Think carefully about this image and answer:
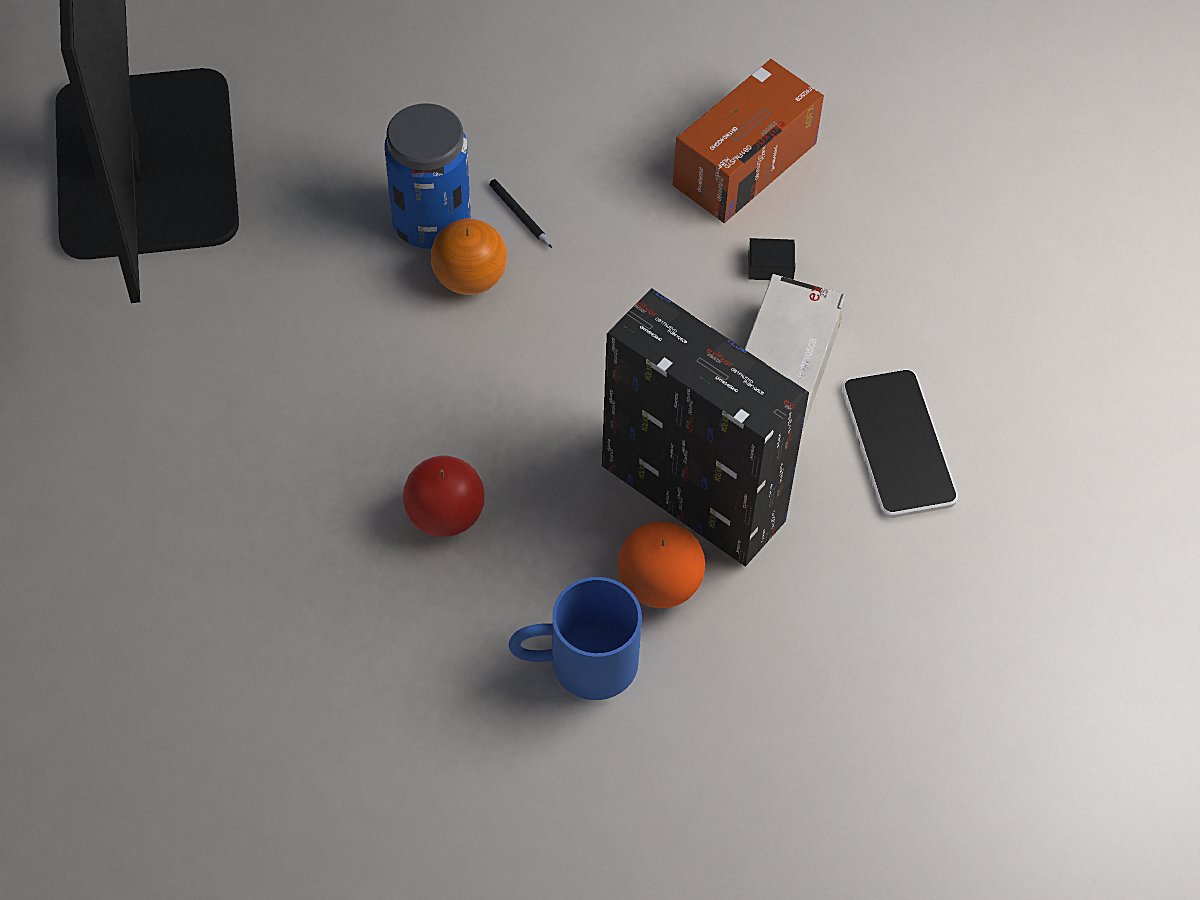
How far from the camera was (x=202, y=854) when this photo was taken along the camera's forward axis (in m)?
1.788

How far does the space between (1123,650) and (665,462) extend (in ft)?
1.396

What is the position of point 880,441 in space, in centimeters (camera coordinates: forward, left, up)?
(199.8, -25.3, 0.8)

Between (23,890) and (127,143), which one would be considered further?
(127,143)

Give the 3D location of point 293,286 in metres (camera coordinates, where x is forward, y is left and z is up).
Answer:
(2.087, 0.289, 0.154)

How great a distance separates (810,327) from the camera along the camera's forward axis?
6.594ft

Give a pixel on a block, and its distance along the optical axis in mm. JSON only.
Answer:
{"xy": [771, 258], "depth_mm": 2087}

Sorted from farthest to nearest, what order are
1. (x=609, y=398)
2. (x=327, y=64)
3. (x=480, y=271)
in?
(x=327, y=64) > (x=480, y=271) > (x=609, y=398)

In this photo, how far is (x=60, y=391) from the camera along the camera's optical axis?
2.020 meters

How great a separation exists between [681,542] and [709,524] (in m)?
0.061

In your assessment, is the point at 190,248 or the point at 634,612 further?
the point at 190,248

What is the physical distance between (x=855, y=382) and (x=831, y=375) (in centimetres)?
2.6

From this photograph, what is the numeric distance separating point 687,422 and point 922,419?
29.0 cm

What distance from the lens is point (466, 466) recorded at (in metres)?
1.919

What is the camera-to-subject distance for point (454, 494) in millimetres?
1898

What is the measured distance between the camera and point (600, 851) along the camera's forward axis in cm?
179.6

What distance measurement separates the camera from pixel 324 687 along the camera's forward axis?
186.8 cm

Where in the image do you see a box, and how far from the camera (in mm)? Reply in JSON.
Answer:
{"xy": [747, 140], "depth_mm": 2096}

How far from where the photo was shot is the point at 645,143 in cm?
218.6
